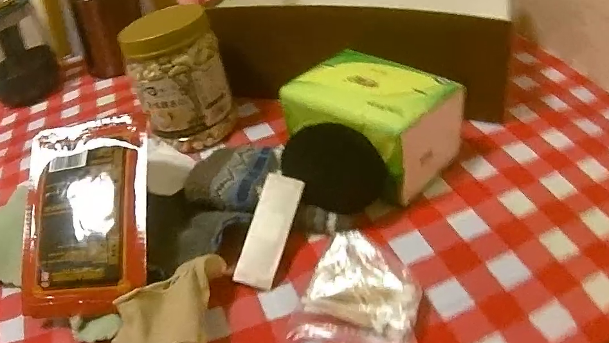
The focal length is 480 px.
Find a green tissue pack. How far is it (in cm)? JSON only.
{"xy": [408, 112], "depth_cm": 34.1}
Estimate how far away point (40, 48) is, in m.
0.67
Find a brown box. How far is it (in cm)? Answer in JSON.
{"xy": [437, 16], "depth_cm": 39.6}
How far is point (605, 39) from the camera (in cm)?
44.3
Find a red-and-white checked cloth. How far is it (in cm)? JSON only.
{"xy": [569, 225], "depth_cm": 33.9}
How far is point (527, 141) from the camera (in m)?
0.42
